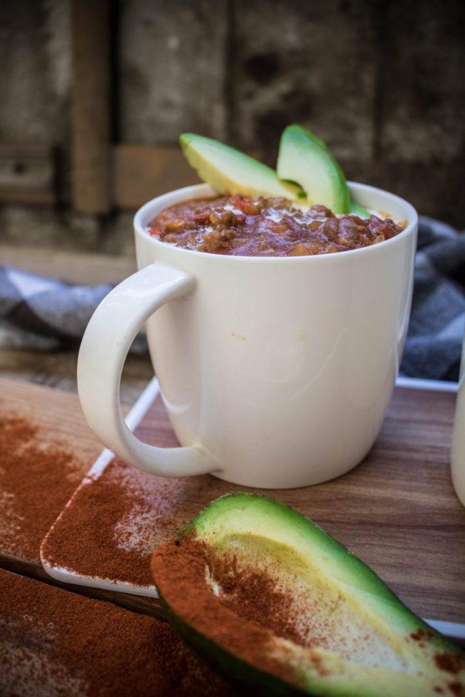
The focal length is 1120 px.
Q1. Does the mug handle at (111, 363) measure wider than 100 mm across? True or false?
A1. false

Q2. Planning a pinch grasp: is the avocado slice at (235, 169) narrower than the 30 mm finger gap? True or false?
A2. true

Q3. Checking: how far is the white ceramic mug at (257, 351) from my camera right now?
A3. I'd say 344 mm.

